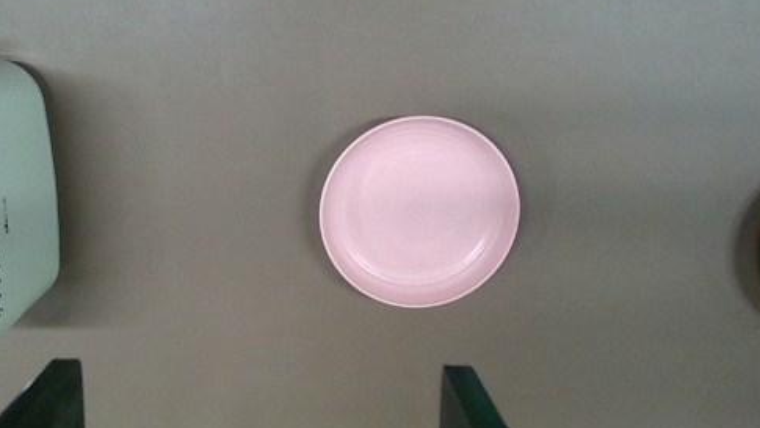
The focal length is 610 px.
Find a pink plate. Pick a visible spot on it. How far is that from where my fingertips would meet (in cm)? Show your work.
Where the fingertips would meet: pixel (262, 398), depth ≈ 16.4 cm
Pink plate: pixel (419, 199), depth ≈ 62.3 cm
Forward = object depth - fingertip depth = 62.3 - 16.4 = 45.9 cm
Right of the fingertips ≈ 13.1 cm
Down from the fingertips ≈ -3.0 cm
Distance = √(forward² + right² + down²) = √(45.9² + 13.1² + (-3.0)²) = 47.8 cm
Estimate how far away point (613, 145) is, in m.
0.608
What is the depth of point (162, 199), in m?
0.632
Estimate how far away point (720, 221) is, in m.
0.620
